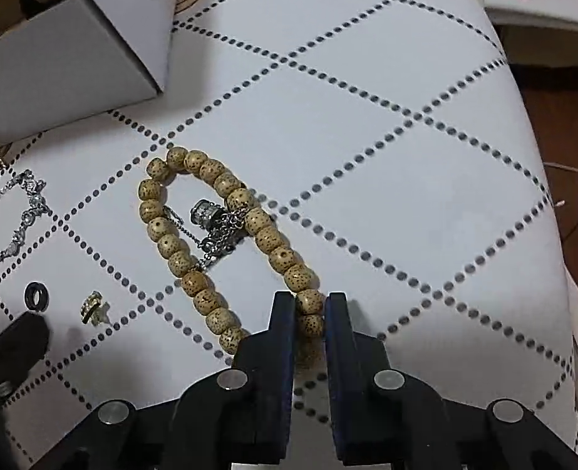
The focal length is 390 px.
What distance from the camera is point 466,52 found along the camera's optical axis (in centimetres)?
14.0

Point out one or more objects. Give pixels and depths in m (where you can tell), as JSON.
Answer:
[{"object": "bead bracelet", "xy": [268, 238]}, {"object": "open white cardboard box", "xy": [61, 56], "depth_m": 0.122}]

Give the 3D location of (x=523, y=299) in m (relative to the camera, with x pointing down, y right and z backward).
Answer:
(0.025, 0.082, -0.118)

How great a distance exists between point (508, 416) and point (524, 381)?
0.069 meters

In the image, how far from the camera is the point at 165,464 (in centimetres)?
5.3

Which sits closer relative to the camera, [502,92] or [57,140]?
[502,92]

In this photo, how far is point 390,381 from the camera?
75mm

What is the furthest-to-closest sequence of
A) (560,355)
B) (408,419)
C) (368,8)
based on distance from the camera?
(368,8) > (560,355) > (408,419)

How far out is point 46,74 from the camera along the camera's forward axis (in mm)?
131

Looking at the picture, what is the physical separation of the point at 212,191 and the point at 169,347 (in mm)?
62

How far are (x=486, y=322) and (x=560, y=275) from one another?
3.6cm

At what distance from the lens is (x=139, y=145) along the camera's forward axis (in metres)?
0.159

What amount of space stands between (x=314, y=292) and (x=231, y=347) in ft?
0.114

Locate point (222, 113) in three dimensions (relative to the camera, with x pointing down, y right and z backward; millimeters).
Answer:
(-51, -28, -155)

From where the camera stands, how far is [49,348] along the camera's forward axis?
0.147m

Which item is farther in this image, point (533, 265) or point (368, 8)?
point (368, 8)

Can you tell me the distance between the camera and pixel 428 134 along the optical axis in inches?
5.39

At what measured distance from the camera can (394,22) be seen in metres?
0.150
